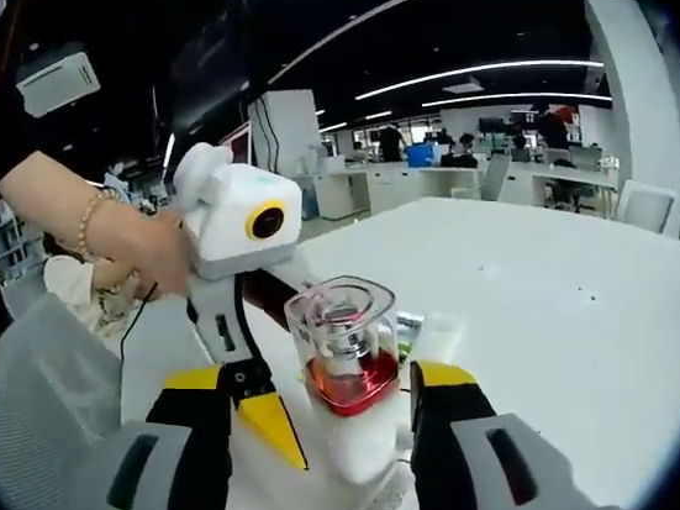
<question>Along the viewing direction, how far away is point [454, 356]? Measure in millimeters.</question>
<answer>Depth: 260 millimeters.</answer>
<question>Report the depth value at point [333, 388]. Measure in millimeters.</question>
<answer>That's 99 millimeters.</answer>
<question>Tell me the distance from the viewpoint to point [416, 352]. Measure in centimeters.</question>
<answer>I'd say 27.7 centimeters.</answer>
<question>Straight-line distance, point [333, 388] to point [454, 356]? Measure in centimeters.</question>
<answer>About 21.7 centimeters, straight-line.</answer>
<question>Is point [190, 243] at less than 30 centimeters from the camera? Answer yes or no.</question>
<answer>Yes</answer>
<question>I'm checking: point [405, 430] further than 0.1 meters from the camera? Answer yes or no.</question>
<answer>Yes</answer>
